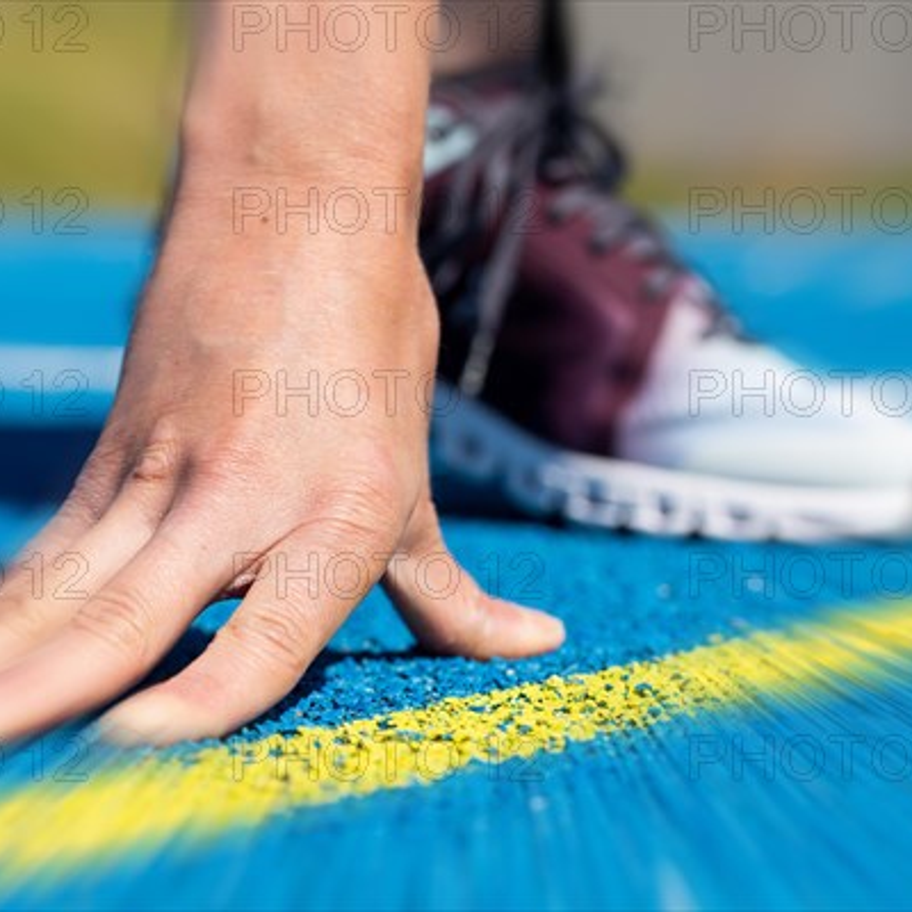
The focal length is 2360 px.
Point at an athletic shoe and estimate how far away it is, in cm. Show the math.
Pixel: (632, 356)
Opposite edges: (427, 183), (910, 534)
Size in pixels = √((910 - 427)² + (534 - 183)²) = 597 px
True size ≈ 21.0 cm
Distance = focal length · true size / size in pixels = 2360 · 21.0 / 597 = 83.0 cm
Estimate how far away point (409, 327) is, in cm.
62.8
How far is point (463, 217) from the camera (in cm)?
83.5
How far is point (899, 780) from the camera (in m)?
0.570
